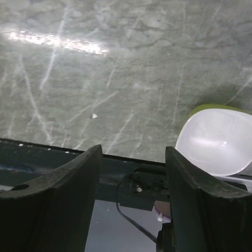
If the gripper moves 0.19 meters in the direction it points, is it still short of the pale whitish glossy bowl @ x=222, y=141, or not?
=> no
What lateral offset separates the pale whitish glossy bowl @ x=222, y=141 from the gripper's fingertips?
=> It's 12.5 centimeters to the right.
